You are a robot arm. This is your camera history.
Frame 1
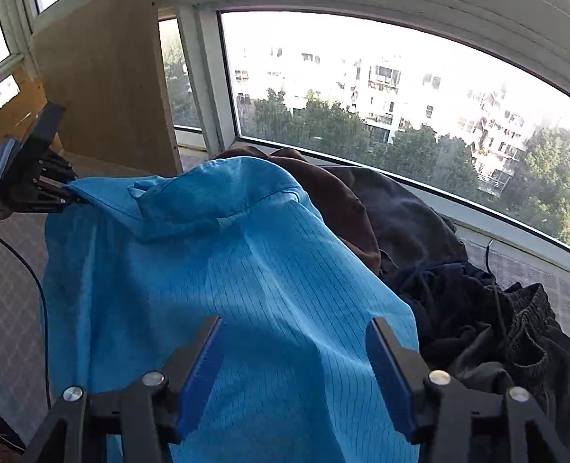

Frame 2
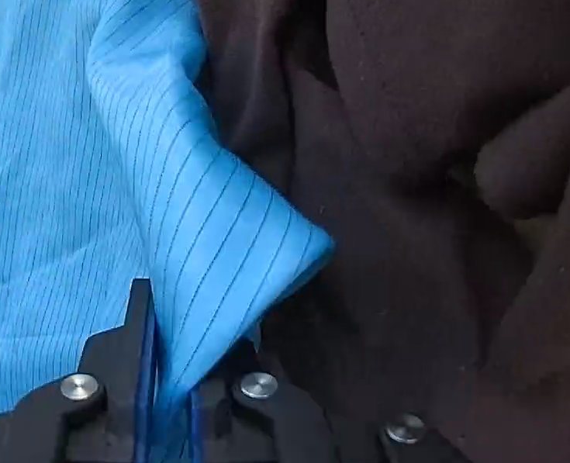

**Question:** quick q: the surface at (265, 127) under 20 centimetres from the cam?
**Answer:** Yep.

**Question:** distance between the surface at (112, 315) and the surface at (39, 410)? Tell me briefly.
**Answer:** Looks like 13 centimetres.

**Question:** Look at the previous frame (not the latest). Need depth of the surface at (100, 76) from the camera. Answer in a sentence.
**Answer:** The surface at (100, 76) sits about 39 centimetres away.

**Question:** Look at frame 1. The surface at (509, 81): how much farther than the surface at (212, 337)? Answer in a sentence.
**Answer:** It's 15 centimetres deeper.

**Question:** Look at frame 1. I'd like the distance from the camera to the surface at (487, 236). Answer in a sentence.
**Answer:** That's 43 centimetres.

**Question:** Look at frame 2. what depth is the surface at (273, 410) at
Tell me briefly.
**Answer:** Roughly 8 centimetres.

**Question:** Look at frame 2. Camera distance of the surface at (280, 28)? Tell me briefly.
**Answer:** Depth: 12 centimetres.

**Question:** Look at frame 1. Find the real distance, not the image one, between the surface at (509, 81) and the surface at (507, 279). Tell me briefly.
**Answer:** Roughly 31 centimetres in a straight line.

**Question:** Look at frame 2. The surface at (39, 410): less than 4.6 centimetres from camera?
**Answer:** Nope.

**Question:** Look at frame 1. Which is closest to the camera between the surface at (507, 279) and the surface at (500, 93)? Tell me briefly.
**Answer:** The surface at (500, 93).

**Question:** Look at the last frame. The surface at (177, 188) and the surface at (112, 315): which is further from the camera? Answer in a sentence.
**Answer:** The more distant is the surface at (112, 315).

